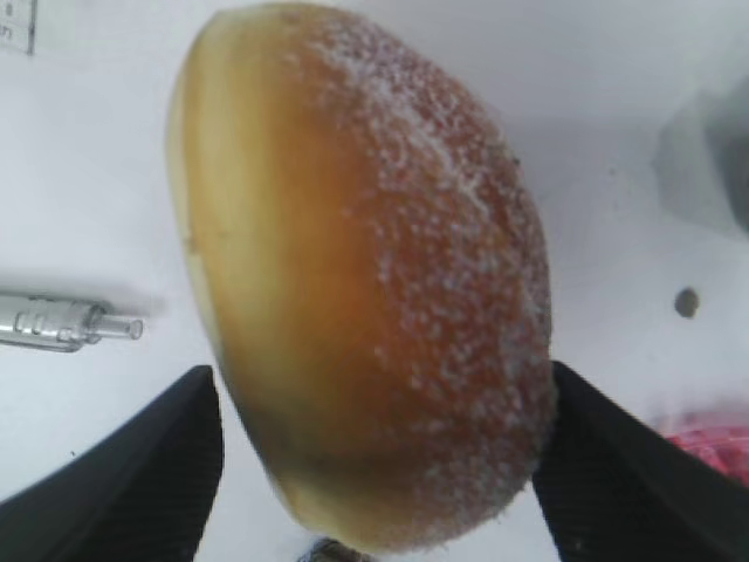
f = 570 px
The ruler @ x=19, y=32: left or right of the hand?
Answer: Left.
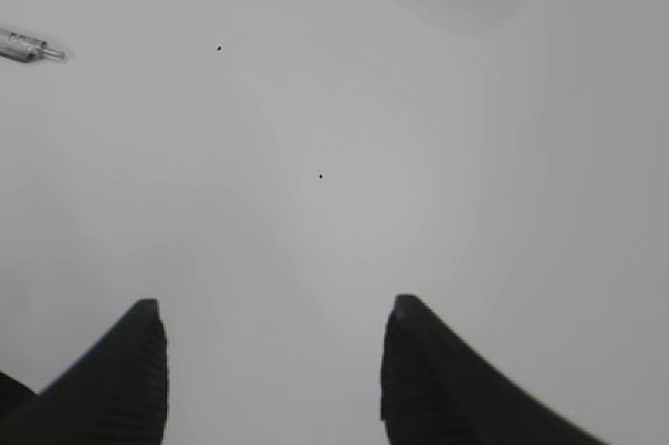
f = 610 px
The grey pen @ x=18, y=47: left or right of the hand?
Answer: Left.
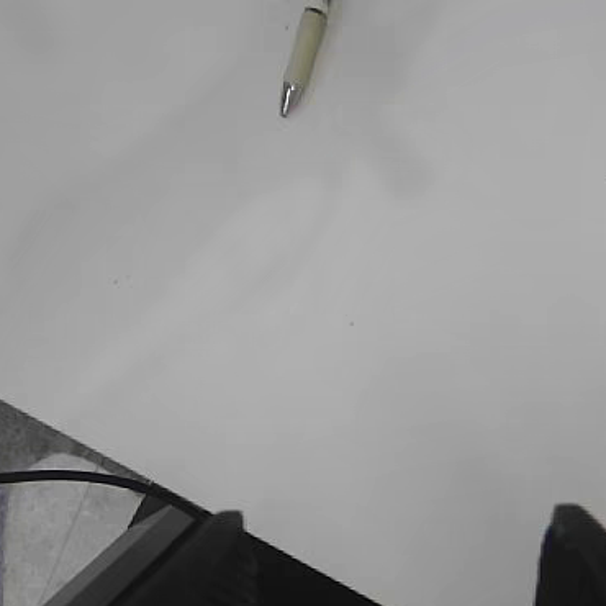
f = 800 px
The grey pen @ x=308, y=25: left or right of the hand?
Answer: Left.
